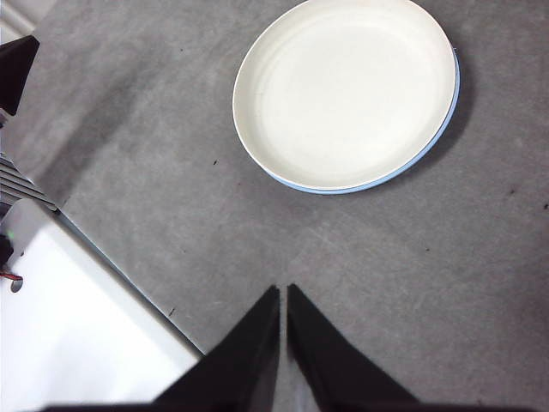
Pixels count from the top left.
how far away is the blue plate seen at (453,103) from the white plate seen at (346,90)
approx 10.5 cm
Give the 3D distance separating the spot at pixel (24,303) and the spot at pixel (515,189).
Roughly 51.1 cm.
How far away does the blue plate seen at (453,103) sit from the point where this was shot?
It's 31.0 cm away.
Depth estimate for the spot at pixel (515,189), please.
It's 29.7 cm away.
